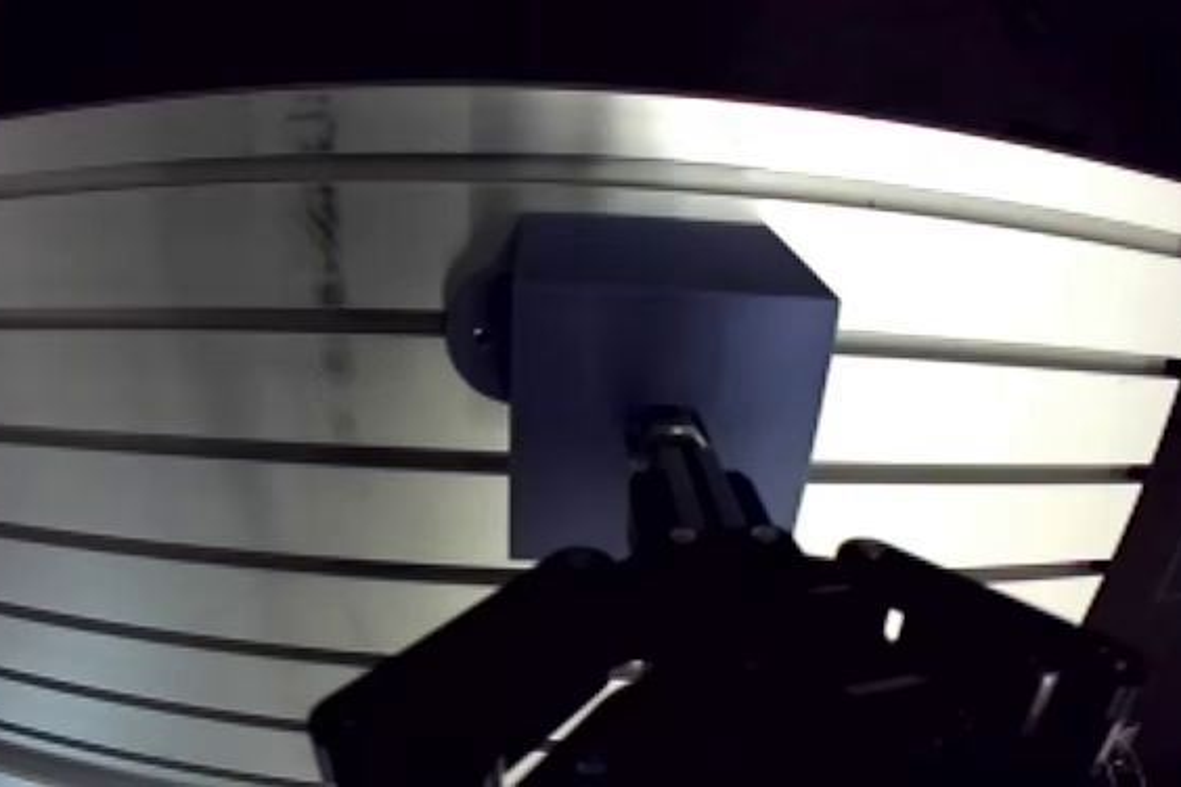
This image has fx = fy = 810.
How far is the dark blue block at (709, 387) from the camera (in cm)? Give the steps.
Physical span ~ 7.3 cm
Edge pixels: (511, 387), (821, 387)
Span in the image = 821 - 511 = 310 px
Distance = focal length * physical span / span in the image = 810 * 7.3 / 310 = 19.1 cm
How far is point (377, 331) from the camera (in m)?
0.255
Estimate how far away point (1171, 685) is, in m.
1.724
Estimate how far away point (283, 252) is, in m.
0.241
